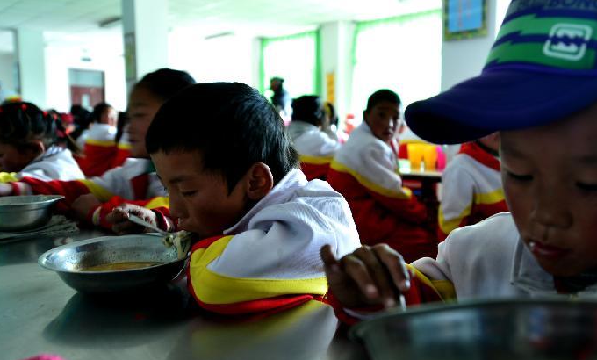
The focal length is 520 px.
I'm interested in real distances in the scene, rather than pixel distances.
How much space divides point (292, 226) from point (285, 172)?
0.26 m

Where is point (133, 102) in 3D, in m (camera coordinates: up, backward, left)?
(0.28, -1.93, 0.60)

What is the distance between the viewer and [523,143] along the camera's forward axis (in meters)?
0.58

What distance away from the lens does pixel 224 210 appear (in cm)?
104

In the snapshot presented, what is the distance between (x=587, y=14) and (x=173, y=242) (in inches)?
32.2

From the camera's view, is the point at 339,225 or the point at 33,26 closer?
the point at 339,225

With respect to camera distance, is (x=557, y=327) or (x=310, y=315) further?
(x=310, y=315)

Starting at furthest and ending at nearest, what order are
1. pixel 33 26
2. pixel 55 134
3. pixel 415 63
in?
pixel 33 26 → pixel 415 63 → pixel 55 134

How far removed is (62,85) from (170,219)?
15178 millimetres

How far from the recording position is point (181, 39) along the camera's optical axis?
11675 mm

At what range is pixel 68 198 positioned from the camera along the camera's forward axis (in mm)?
1958

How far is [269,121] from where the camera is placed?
112 cm

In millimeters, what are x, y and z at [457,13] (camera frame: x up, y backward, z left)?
(1346, -4062, -1288)

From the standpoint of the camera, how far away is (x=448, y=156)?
460 cm

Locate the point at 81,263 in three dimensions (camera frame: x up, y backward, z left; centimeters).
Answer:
(-17, -109, 44)

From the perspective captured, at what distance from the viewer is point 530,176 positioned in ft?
1.90

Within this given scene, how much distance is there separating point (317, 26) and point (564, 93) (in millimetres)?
9875

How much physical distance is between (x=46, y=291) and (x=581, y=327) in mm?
965

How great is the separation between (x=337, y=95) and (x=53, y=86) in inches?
360

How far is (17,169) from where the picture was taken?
8.03ft

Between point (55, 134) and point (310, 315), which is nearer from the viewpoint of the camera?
point (310, 315)

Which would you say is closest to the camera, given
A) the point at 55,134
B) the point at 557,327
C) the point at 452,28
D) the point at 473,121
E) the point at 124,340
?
the point at 557,327

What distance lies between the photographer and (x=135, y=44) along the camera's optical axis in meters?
7.26
